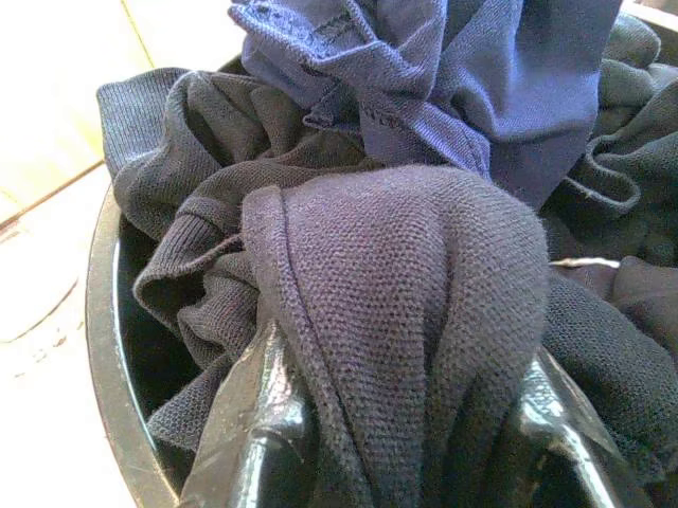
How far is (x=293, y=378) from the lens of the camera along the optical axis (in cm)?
6.3

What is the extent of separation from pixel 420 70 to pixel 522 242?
47 millimetres

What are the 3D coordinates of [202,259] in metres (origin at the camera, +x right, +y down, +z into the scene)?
(-0.040, 0.002, 0.123)

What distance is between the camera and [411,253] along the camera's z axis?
6.4cm

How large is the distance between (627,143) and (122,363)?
19.7cm

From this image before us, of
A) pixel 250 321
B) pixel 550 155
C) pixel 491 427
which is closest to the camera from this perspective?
pixel 491 427

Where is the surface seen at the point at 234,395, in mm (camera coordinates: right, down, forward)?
(-17, 22, 66)

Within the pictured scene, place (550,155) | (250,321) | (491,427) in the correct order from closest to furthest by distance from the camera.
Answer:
(491,427) → (250,321) → (550,155)

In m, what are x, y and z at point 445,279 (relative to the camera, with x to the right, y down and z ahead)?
(0.015, 0.004, 0.064)

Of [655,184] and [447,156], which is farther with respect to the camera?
[655,184]

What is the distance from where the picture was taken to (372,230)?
0.068 metres

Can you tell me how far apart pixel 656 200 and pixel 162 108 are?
19.7cm

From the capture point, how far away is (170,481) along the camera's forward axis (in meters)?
0.094

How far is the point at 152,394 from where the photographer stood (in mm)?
115

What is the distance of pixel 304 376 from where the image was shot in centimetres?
6.3

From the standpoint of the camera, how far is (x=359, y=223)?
0.227ft

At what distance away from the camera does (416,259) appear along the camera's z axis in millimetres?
63

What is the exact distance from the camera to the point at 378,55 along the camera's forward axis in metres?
0.088

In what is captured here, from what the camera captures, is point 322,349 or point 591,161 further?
point 591,161

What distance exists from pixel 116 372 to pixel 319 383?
3.14 inches

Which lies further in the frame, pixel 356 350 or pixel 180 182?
pixel 180 182
